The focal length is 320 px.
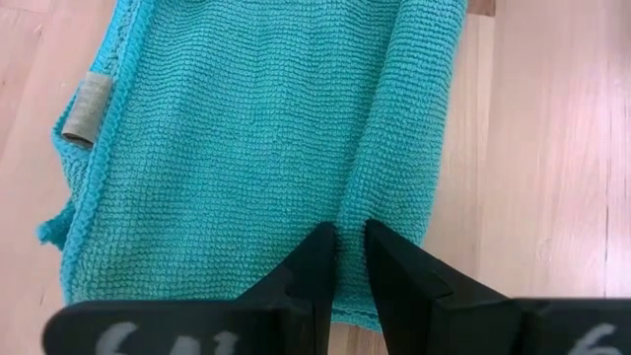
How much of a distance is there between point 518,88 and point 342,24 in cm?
6.9

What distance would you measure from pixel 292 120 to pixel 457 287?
0.239ft

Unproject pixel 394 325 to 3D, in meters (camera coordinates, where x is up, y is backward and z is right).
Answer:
(-0.035, -0.076, 0.018)

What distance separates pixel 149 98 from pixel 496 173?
123 millimetres

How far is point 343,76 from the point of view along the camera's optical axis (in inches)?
4.45

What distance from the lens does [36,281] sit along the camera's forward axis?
0.103m

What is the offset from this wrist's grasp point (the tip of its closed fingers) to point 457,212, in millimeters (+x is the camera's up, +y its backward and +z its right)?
(8, -1, 38)

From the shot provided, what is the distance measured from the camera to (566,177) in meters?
0.114

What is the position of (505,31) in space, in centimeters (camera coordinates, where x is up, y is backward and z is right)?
(5.7, -12.0, 7.1)

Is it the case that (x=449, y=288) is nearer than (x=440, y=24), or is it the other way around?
(x=449, y=288)

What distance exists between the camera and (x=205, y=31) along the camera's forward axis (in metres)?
0.110

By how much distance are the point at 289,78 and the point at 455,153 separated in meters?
0.064

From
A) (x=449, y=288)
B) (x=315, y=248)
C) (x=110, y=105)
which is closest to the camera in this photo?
(x=449, y=288)

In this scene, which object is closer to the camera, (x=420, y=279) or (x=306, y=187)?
(x=420, y=279)

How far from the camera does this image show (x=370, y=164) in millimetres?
104

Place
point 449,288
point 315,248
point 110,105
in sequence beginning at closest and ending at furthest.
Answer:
1. point 449,288
2. point 315,248
3. point 110,105

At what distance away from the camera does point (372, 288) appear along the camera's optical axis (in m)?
0.095

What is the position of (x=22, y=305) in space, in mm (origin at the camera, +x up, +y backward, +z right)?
(-40, -102, -95)

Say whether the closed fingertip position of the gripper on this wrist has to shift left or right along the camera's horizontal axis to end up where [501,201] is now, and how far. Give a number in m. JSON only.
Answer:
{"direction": "right", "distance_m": 0.054}

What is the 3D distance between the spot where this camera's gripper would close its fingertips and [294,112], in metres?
0.046

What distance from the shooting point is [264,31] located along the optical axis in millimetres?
115

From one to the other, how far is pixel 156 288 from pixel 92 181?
3.9cm

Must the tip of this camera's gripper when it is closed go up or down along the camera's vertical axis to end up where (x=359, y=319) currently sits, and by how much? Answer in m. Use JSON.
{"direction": "down", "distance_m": 0.025}

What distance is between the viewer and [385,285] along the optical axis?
0.271 feet

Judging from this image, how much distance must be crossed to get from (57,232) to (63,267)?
1.4 cm

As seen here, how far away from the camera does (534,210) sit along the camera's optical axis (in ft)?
0.366
